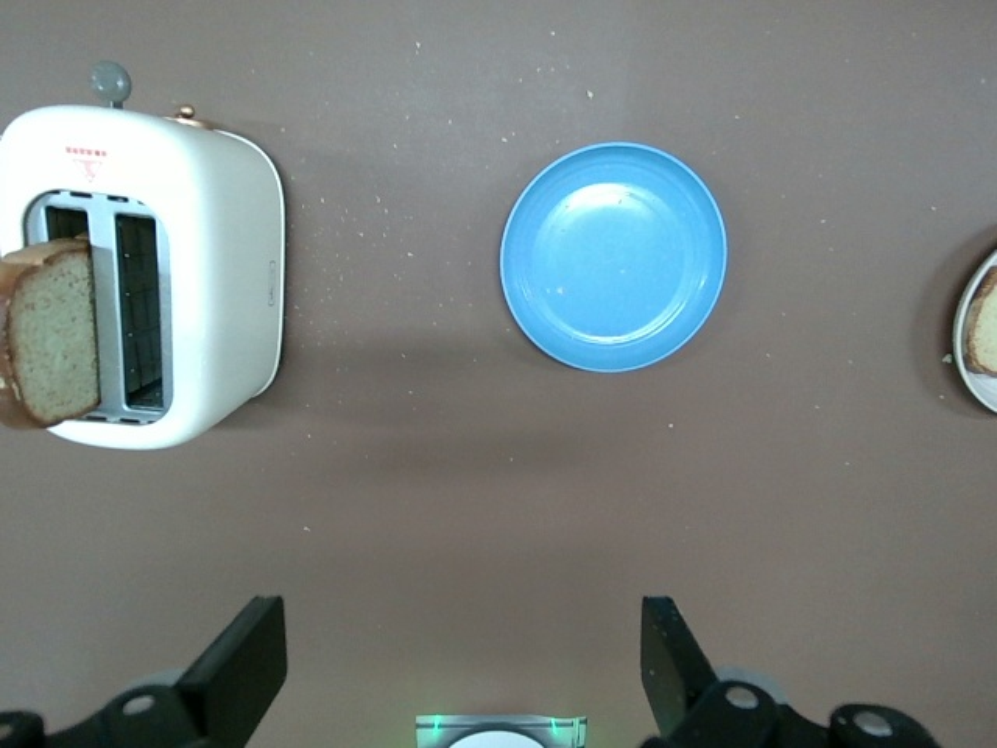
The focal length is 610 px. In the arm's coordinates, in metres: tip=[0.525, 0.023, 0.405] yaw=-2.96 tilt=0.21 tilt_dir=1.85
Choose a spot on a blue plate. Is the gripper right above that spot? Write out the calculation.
Blue plate: at (614, 242)
Where the gripper would land: (483, 316)
Error right in the image: about 0.119 m
Error up in the image: about 0.065 m
Image right, in the arm's axes = (cos(yaw), sin(yaw)) = (cos(-2.96), sin(-2.96)) = (-0.984, -0.181)
Image up, in the arm's axes = (-sin(yaw), cos(yaw)) = (0.181, -0.984)
Move = error right * image right + error up * image up = 0.119 * (-0.984, -0.181) + 0.065 * (0.181, -0.984) = (-0.105, -0.085) m
Goal = tip + move = (0.525, 0.023) + (-0.105, -0.085) = (0.420, -0.062) m
Distance to move = sqrt((-0.105)^2 + (-0.085)^2) = 0.135 m
Lined up (within 0.02 m)? 0.135 >= 0.02, so no
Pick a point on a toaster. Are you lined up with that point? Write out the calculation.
Toaster: at (175, 198)
Where the gripper would land: (483, 316)
Error right in the image: about -0.184 m
Error up in the image: about 0.109 m
Image right, in the arm's axes = (cos(yaw), sin(yaw)) = (cos(-2.96), sin(-2.96)) = (-0.984, -0.181)
Image up, in the arm's axes = (-sin(yaw), cos(yaw)) = (0.181, -0.984)
Move = error right * image right + error up * image up = -0.184 * (-0.984, -0.181) + 0.109 * (0.181, -0.984) = (0.201, -0.074) m
Goal = tip + move = (0.525, 0.023) + (0.201, -0.074) = (0.726, -0.051) m
Distance to move = sqrt(0.201^2 + (-0.074)^2) = 0.214 m
Lined up (within 0.02 m)? 0.214 >= 0.02, so no
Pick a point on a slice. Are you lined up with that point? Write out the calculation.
Slice: at (50, 385)
Where the gripper would land: (483, 316)
Error right in the image: about -0.252 m
Error up in the image: about 0.005 m (as if seen from straight overhead; perspective puts the point's pixel below the landing spot)
Image right, in the arm's axes = (cos(yaw), sin(yaw)) = (cos(-2.96), sin(-2.96)) = (-0.984, -0.181)
Image up, in the arm's axes = (-sin(yaw), cos(yaw)) = (0.181, -0.984)
Move = error right * image right + error up * image up = -0.252 * (-0.984, -0.181) + 0.005 * (0.181, -0.984) = (0.249, 0.041) m
Goal = tip + move = (0.525, 0.023) + (0.249, 0.041) = (0.774, 0.064) m
Distance to move = sqrt(0.249^2 + 0.041^2) = 0.252 m
Lined up (within 0.02 m)? 0.252 >= 0.02, so no
